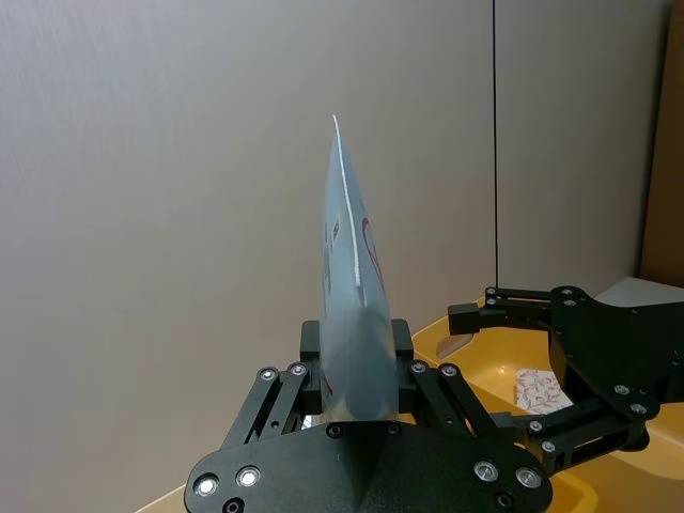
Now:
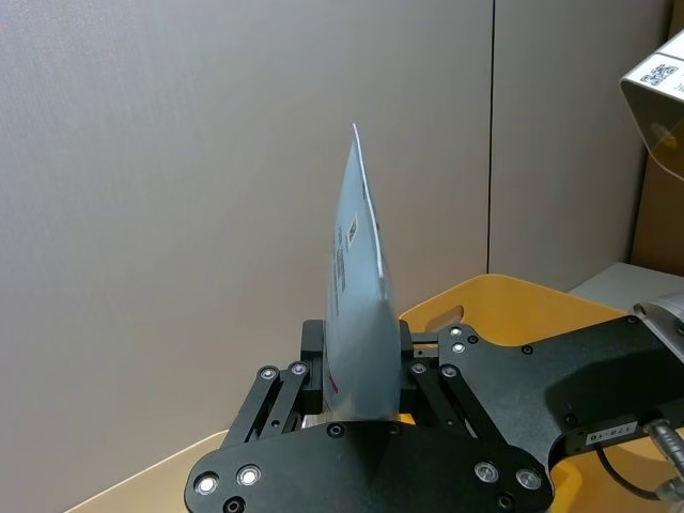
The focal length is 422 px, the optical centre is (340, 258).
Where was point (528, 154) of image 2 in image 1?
[533, 173]
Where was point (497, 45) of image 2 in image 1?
[499, 71]
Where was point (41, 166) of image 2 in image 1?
[70, 204]
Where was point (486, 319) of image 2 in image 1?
[497, 336]
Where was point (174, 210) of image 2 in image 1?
[193, 240]
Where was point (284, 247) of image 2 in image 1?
[298, 272]
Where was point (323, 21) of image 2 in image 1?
[331, 57]
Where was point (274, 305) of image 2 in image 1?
[288, 328]
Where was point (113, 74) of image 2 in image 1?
[137, 116]
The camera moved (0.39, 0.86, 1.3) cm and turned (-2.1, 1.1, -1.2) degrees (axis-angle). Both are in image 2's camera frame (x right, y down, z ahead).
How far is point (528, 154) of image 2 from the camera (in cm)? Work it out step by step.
Same point in image 1: (533, 173)
Lens distortion: small
Without the rotation = (533, 173) rotated by (2.1, -1.1, 1.2) degrees = (527, 162)
Shift in y = 162 - 154 = 8 px, too small to triangulate
Estimated depth ≈ 59.6 cm
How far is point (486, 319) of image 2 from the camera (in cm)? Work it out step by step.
Same point in image 1: (497, 336)
Lens distortion: small
Without the rotation = (497, 336) rotated by (2.1, -1.1, 1.2) degrees = (485, 323)
Shift in y = 323 - 319 = 4 px, too small to triangulate
Estimated depth ≈ 61.6 cm
